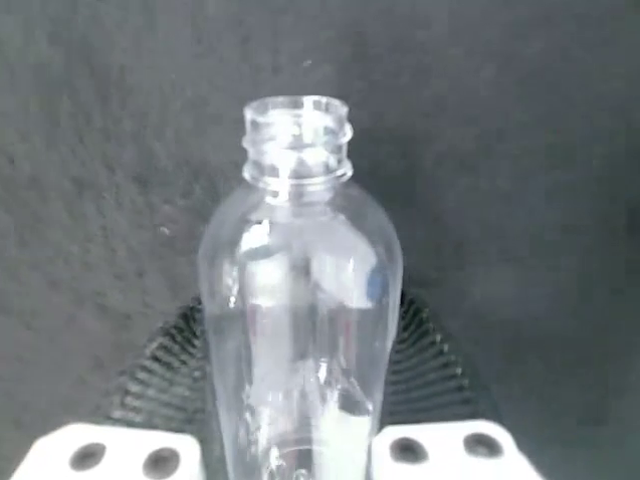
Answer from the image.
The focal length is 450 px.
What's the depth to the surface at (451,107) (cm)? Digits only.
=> 12.2
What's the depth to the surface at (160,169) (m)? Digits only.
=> 0.131
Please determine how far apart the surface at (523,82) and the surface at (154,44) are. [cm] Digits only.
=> 9.8
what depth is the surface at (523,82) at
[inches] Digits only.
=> 4.7
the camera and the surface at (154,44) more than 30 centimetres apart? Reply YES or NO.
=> NO.
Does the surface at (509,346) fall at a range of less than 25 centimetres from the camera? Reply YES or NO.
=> YES.
